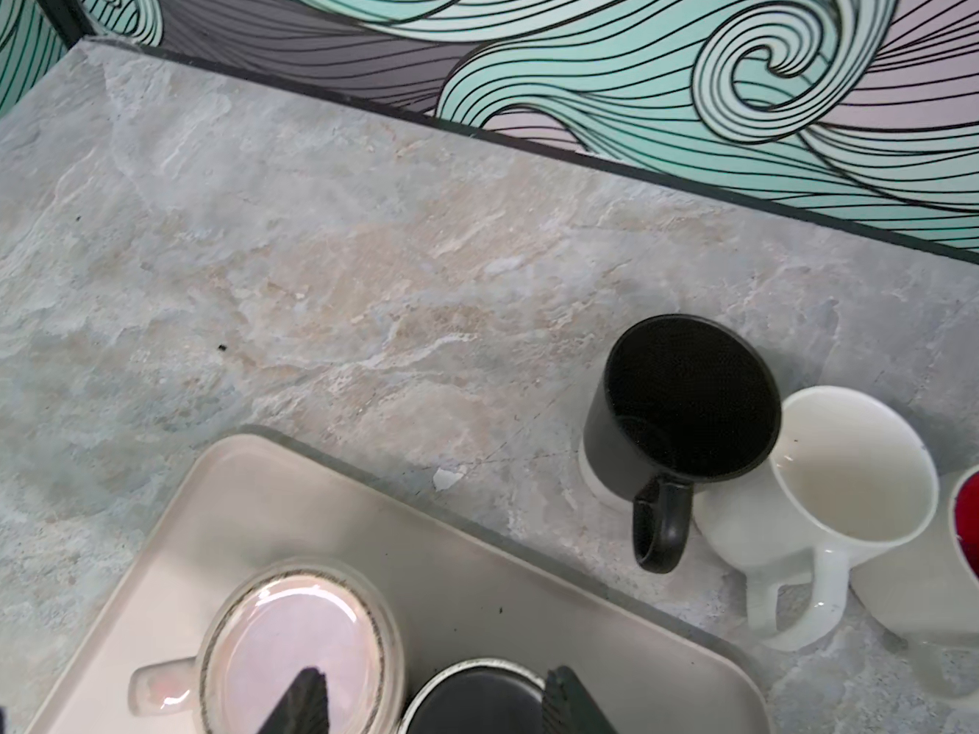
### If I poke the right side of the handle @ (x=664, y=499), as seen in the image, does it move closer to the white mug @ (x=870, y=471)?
no

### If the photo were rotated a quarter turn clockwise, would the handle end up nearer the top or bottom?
bottom

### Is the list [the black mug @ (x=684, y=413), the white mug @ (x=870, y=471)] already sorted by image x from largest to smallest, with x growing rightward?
no

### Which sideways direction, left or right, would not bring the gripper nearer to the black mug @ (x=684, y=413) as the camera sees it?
left

